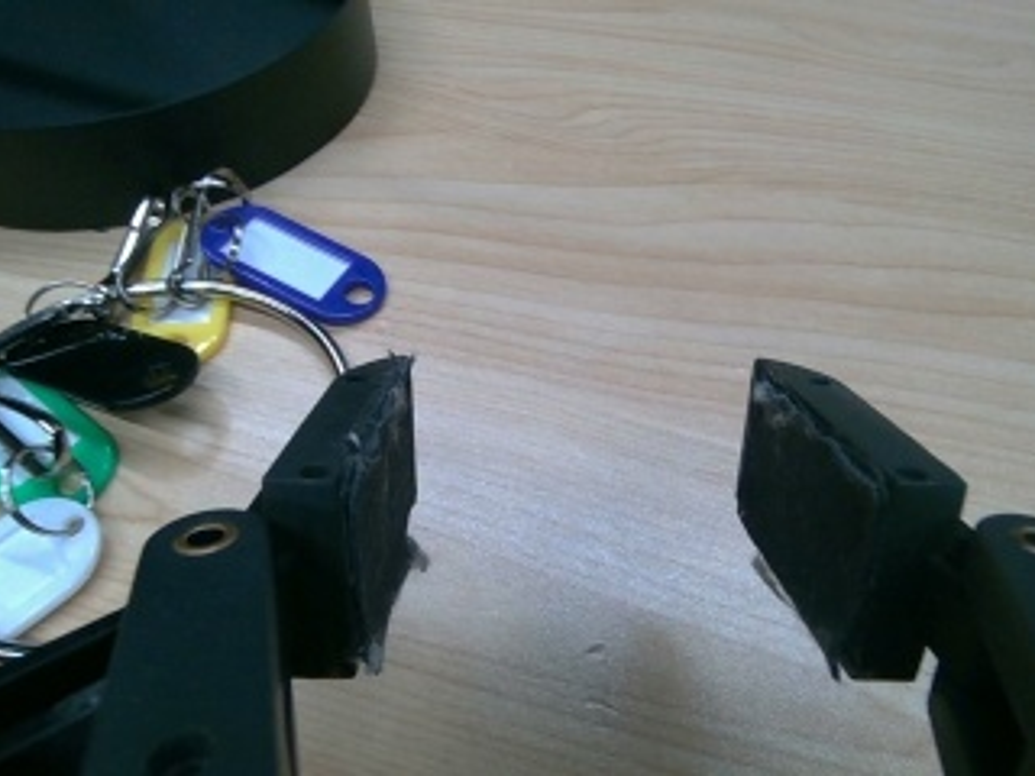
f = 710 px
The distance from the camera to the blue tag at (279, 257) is 16.9 centimetres.
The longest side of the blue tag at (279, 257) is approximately 4.8 centimetres.
